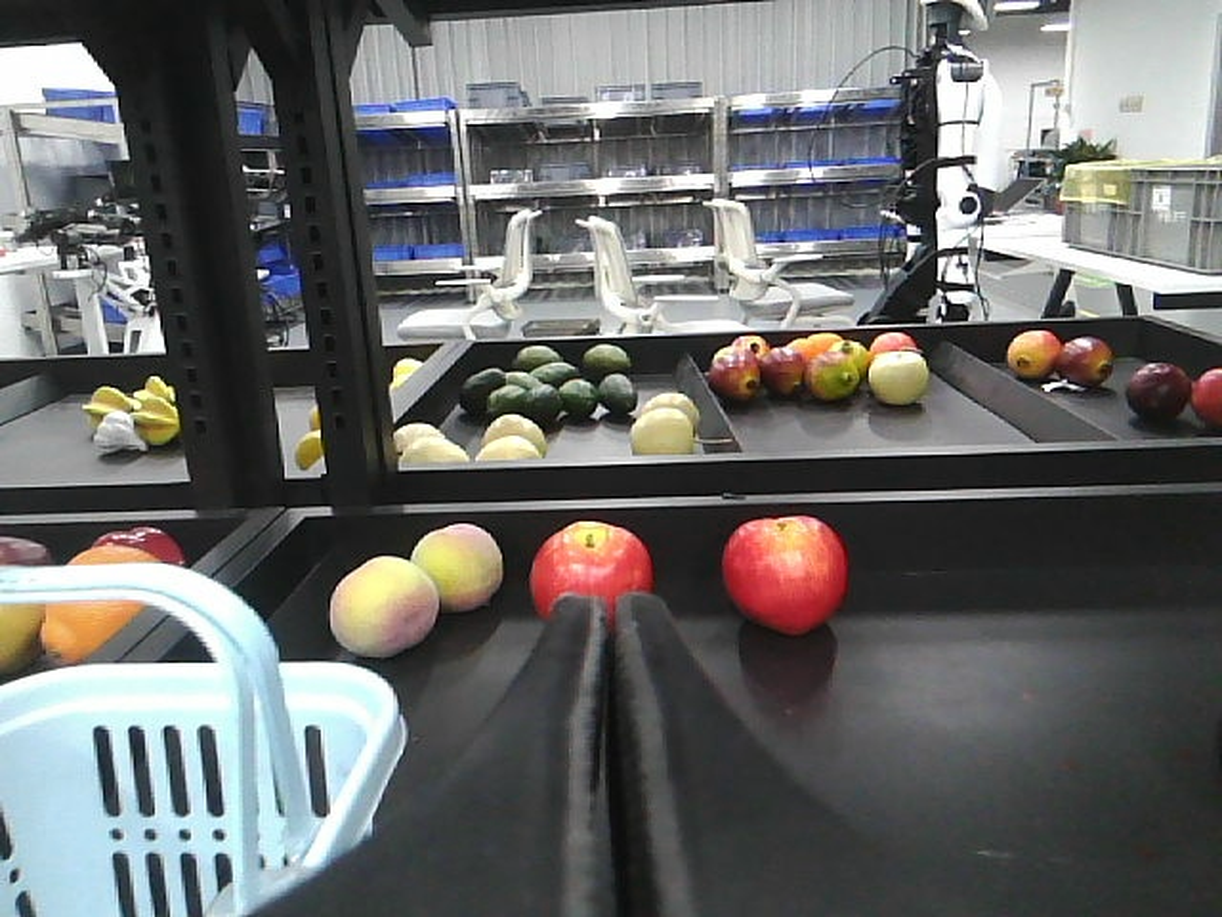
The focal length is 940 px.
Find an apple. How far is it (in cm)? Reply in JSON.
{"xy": [783, 564], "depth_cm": 72.4}
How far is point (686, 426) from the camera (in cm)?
109.8
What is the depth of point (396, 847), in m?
0.066
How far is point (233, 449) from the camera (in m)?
0.910
